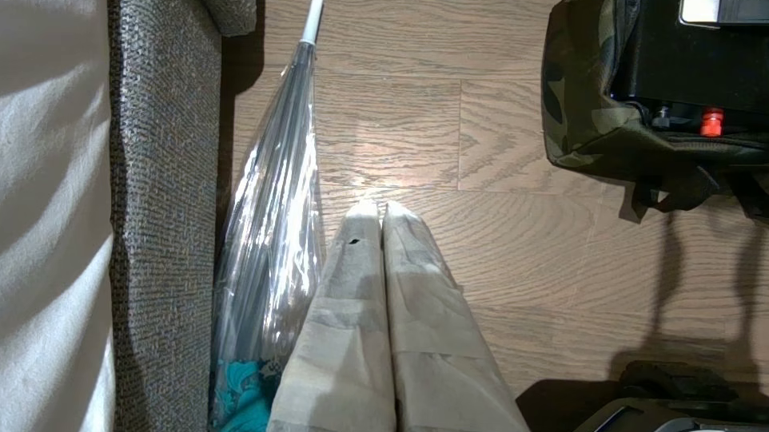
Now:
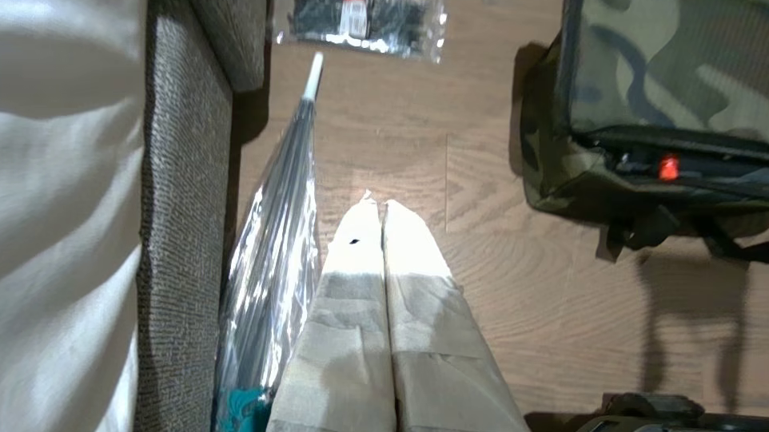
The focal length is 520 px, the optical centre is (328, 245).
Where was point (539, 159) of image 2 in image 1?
[564, 110]
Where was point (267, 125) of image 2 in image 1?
[262, 72]
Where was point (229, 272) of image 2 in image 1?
[225, 234]
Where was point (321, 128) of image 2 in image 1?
[322, 75]
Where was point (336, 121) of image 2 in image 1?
[339, 67]
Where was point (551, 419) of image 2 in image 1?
[564, 385]
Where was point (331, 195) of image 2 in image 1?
[333, 150]
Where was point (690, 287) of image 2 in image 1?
[719, 248]
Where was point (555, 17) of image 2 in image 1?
out of view
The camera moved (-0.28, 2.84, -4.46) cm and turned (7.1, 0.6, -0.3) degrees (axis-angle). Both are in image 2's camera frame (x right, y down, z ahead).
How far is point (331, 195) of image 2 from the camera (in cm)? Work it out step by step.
In image 1: (333, 150)
Lens distortion: small
With the camera's turn undone = (333, 150) rotated by (-7.1, -0.6, 0.3) degrees = (328, 215)
Disparity in y = 215 - 195 = 20 px
Pixels from centre = 215 - 245 = -30 px
Depth = (focal length * move down - pixels from centre * move ahead) / disparity = (520 * 2.84 - (-30) * (-4.46)) / 20 = (1476.8 - 133.8) / 20 = 1343 / 20 = 67.2 cm
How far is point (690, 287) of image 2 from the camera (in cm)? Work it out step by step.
In image 1: (719, 248)
Lens distortion: small
With the camera's turn undone = (719, 248) rotated by (-7.1, -0.6, 0.3) degrees = (714, 315)
Disparity in y = 315 - 287 = 28 px
Pixels from centre = 315 - 245 = 70 px
Depth = (focal length * move down - pixels from centre * move ahead) / disparity = (520 * 2.84 - 70 * (-4.46)) / 28 = (1476.8 - (-312.2)) / 28 = 1789 / 28 = 63.9 cm
